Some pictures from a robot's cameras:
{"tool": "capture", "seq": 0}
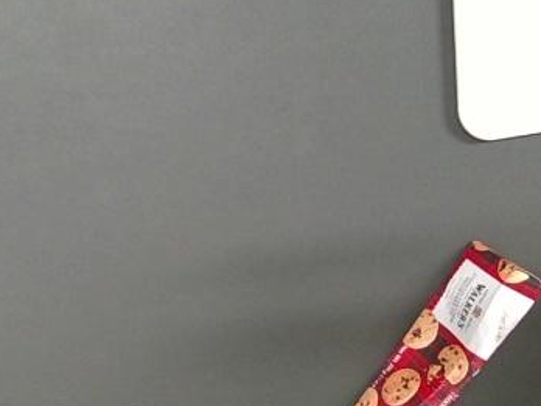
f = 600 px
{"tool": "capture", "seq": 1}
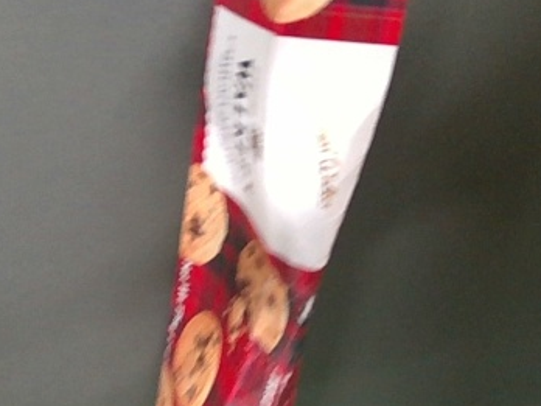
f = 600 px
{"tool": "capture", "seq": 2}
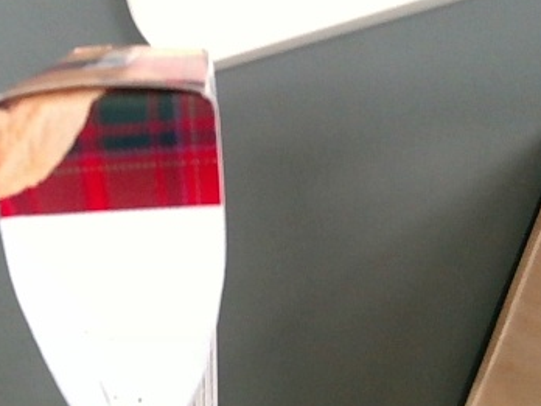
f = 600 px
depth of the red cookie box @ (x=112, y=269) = 11.5 centimeters
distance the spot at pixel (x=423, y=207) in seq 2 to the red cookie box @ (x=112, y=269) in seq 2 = 30.5 centimeters
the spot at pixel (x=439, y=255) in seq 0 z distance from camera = 67.3 centimeters
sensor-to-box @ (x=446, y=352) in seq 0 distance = 63.2 centimeters
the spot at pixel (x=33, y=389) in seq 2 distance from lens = 34.6 centimeters
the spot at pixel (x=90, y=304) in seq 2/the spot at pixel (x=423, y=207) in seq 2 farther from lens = The spot at pixel (x=423, y=207) in seq 2
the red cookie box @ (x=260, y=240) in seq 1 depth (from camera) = 22.4 centimeters
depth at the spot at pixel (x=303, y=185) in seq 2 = 36.4 centimeters
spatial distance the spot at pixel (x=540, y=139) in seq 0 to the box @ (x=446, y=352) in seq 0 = 23.8 centimeters
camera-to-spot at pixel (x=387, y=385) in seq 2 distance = 42.7 centimeters
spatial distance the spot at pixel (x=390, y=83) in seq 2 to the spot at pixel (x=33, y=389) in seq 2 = 27.9 centimeters
